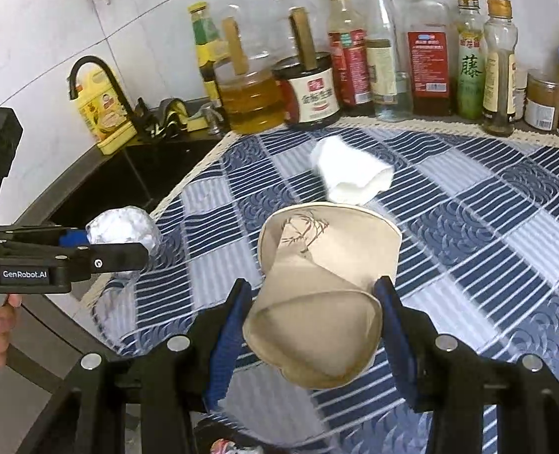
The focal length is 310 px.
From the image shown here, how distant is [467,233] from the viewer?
0.253m

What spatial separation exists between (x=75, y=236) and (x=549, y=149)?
21.86 inches

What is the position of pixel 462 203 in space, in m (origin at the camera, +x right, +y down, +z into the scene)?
(0.193, -0.023, 0.281)

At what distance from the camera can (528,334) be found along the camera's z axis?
165 millimetres

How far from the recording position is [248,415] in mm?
198

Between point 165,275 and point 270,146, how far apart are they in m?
0.264

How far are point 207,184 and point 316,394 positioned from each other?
1.104 ft

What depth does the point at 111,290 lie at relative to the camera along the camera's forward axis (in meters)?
0.332

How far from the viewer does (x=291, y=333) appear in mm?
97

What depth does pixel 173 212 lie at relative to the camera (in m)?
0.416

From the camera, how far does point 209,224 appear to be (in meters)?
0.378

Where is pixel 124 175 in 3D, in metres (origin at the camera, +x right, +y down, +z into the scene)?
(-0.441, -0.140, 0.777)

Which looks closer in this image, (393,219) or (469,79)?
(393,219)

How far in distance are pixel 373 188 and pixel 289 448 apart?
0.267m

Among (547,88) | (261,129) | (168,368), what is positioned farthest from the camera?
(261,129)

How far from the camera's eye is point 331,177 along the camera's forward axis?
0.981ft

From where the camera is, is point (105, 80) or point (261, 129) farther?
point (105, 80)

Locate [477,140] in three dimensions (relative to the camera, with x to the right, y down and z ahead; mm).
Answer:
(274, -120, 348)

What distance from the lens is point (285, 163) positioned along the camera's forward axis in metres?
0.433

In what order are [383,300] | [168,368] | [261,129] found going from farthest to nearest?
[261,129], [383,300], [168,368]

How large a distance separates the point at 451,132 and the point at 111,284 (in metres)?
0.508

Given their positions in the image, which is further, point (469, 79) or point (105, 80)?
point (105, 80)

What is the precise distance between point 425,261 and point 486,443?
16.8 centimetres
